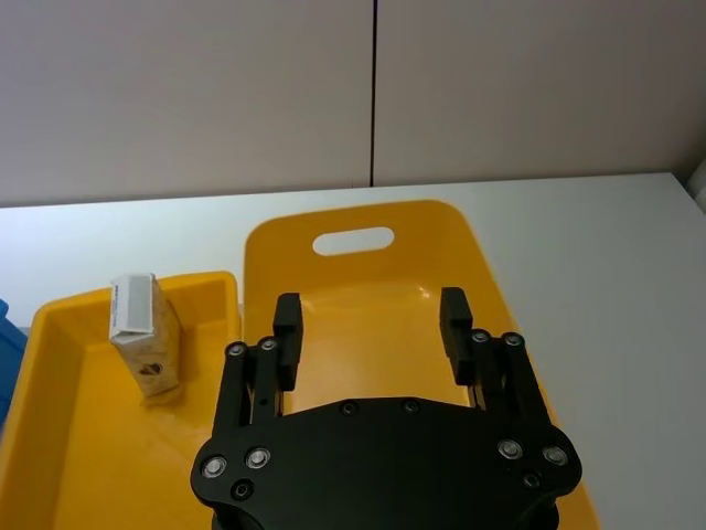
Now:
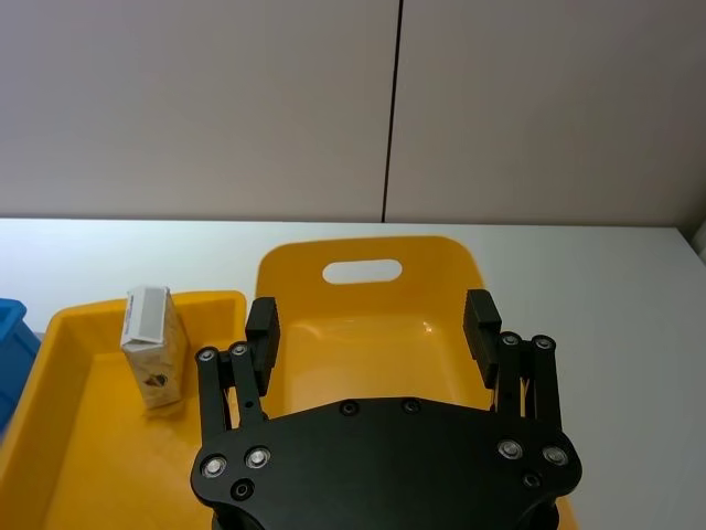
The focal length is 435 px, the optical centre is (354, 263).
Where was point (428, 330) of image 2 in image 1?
[425, 296]
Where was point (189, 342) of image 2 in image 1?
[181, 326]
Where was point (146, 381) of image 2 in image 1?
[140, 371]
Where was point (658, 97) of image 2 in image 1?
[655, 34]
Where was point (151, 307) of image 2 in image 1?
[137, 296]
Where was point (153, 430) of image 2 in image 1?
[154, 417]
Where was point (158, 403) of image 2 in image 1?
[155, 390]
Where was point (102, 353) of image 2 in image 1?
[93, 344]
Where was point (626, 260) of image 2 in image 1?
[621, 208]
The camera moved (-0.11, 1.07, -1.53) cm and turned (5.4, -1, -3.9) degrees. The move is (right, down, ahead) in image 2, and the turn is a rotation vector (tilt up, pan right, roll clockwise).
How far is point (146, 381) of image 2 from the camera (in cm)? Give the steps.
Same point in image 1: (140, 371)
Lens distortion: small
Corrected for the turn = (140, 371) rotated by (-5.4, 1, 3.9) degrees = (135, 399)
Shift in y = 399 - 381 = 18 px
Pixels from centre = 399 - 263 = 136 px
Depth = (focal length * move down - pixels from centre * move ahead) / shift = (435 * 1.07 - 136 * (-1.53)) / 18 = (465.45 - (-208.08)) / 18 = 673.53 / 18 = 37.4 cm
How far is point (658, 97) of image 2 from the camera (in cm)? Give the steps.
Same point in image 1: (655, 34)
Lens distortion: small
Corrected for the turn = (655, 34) rotated by (-5.4, 1, 3.9) degrees = (667, 102)
Shift in x = 667 - 658 = 9 px, too small to triangulate
Depth ~ 46.5 cm
